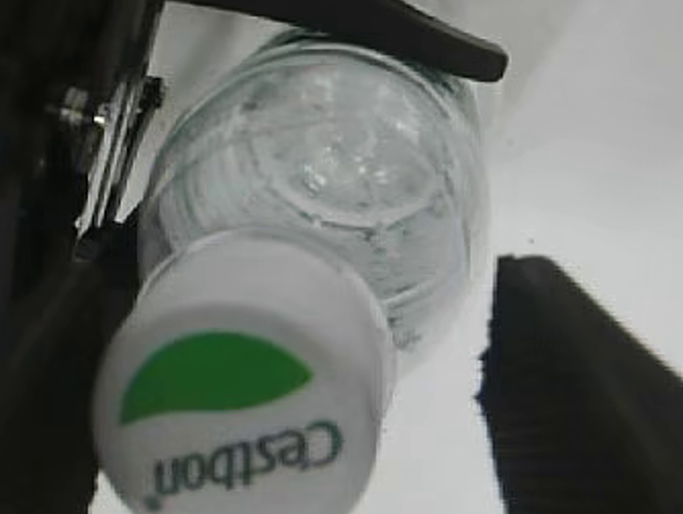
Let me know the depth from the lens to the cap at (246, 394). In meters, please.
0.109 meters
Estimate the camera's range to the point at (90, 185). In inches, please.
9.2 inches
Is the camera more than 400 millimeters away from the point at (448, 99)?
no
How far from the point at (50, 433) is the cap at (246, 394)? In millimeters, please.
21 millimeters
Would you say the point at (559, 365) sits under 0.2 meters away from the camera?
yes
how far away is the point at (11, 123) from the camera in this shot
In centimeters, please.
18.8 centimeters
